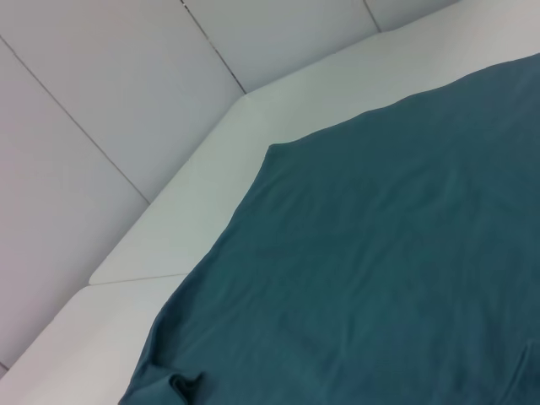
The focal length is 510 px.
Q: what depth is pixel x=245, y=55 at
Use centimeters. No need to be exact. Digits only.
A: 117
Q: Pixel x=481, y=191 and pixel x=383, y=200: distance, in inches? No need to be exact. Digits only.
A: 4
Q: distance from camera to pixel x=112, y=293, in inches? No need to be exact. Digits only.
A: 31
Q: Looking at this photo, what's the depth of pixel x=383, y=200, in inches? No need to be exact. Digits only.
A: 21
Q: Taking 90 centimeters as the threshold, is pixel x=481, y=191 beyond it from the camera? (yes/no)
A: no
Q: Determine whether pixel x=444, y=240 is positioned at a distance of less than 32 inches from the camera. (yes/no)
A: yes
